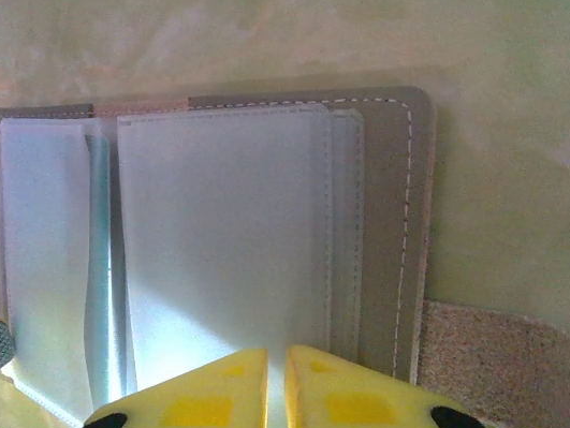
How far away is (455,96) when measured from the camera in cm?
7.9

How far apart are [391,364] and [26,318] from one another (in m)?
0.119

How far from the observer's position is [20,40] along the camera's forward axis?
0.492 feet

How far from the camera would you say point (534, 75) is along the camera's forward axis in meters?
0.073

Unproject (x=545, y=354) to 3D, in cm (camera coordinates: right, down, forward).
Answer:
(4.5, 2.4, 7.4)

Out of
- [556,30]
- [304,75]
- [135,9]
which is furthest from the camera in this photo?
[135,9]

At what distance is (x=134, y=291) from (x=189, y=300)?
0.057 feet

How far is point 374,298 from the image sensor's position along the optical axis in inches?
3.30

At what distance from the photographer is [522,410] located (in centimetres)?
7.6

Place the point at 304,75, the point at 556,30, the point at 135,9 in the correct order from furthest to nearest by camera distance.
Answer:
1. the point at 135,9
2. the point at 304,75
3. the point at 556,30

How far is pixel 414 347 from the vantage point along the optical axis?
8.2 centimetres

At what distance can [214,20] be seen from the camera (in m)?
0.106

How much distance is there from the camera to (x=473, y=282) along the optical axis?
8.0cm

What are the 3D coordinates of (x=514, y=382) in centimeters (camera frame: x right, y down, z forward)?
(4.1, 3.0, 7.6)

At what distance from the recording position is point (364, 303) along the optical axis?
3.33 inches

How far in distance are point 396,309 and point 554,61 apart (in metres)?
0.052

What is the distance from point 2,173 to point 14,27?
59 mm

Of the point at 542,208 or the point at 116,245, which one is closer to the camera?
the point at 542,208

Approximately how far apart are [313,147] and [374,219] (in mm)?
19

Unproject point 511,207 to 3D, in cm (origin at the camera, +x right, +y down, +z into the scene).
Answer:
(4.1, -0.1, 7.6)

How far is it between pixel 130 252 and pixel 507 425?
0.091m

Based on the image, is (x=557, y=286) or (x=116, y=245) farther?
(x=116, y=245)
